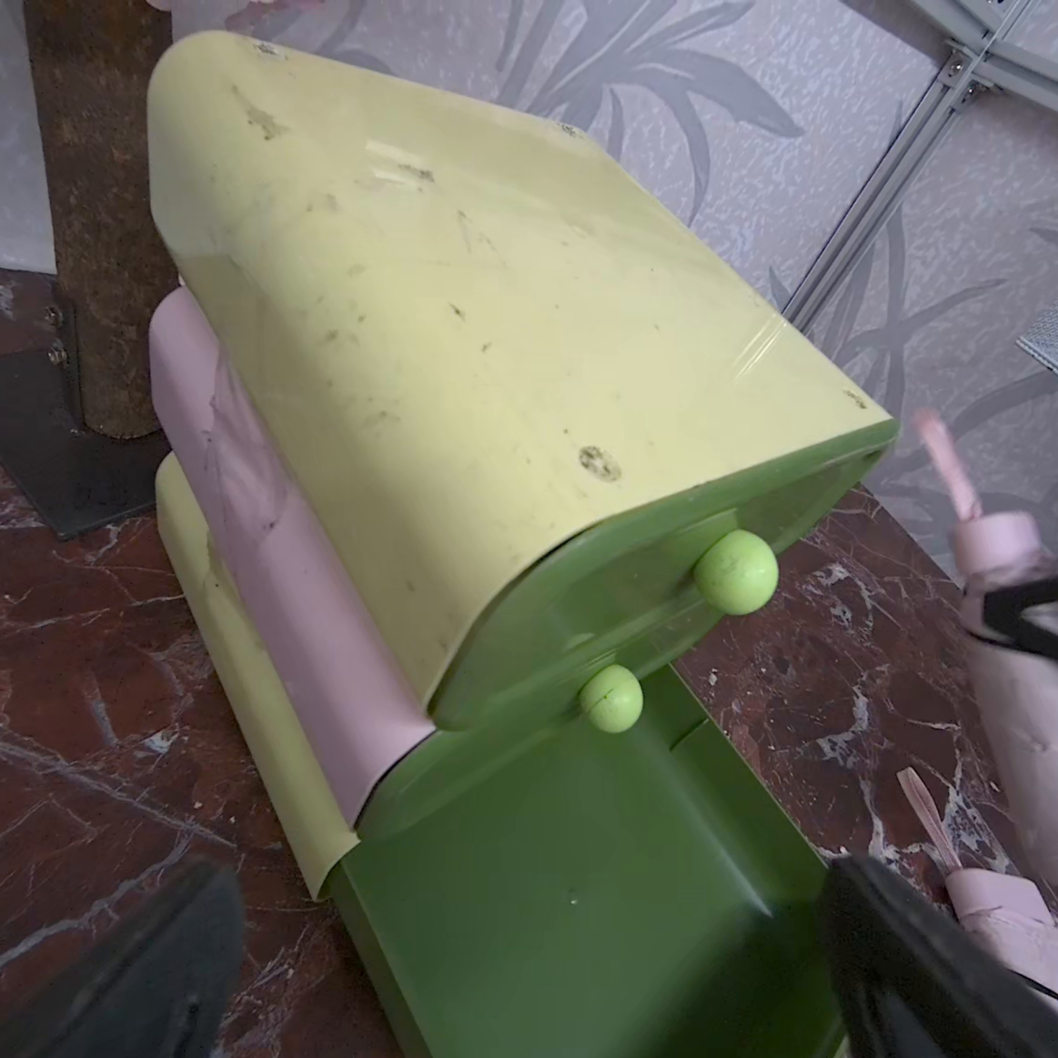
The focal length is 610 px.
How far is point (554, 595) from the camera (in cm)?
12.1
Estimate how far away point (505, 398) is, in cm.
12.8
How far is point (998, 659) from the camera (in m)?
0.283
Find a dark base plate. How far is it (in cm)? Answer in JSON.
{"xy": [86, 479], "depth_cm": 33.7}
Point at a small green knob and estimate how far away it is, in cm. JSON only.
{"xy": [735, 574], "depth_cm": 17.7}
